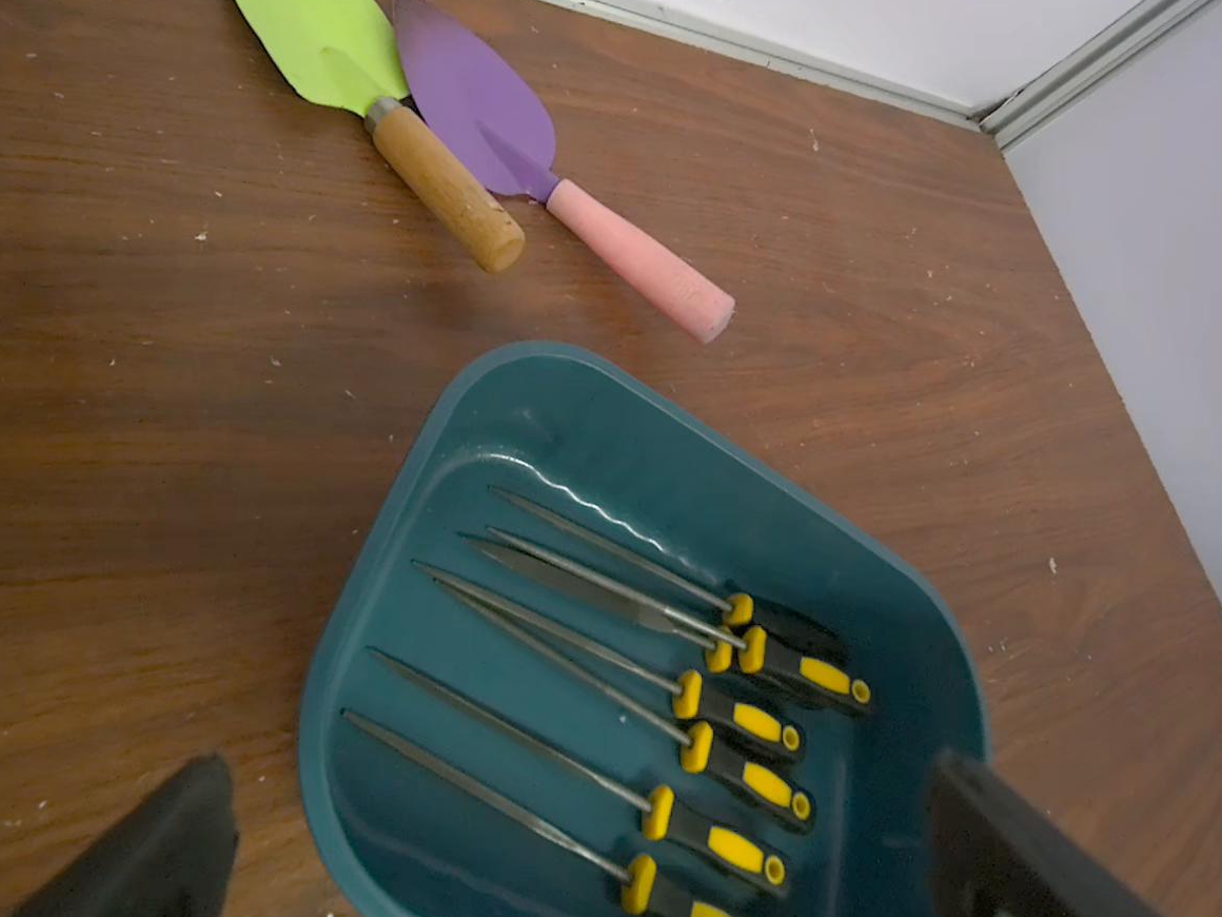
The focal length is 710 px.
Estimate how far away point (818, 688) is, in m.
0.29
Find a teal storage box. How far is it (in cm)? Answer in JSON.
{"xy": [545, 424], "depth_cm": 27.1}
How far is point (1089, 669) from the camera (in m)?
0.45
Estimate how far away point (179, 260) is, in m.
0.26
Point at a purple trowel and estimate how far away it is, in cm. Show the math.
Location: (481, 108)
Edges: (393, 16), (703, 342)
Span in pixels = √((703 - 393)² + (342 - 16)²) = 450 px
Real span ≈ 20.8 cm
Distance from the camera = focal length × real span / span in pixels = 710 × 20.8 / 450 = 32.8 cm
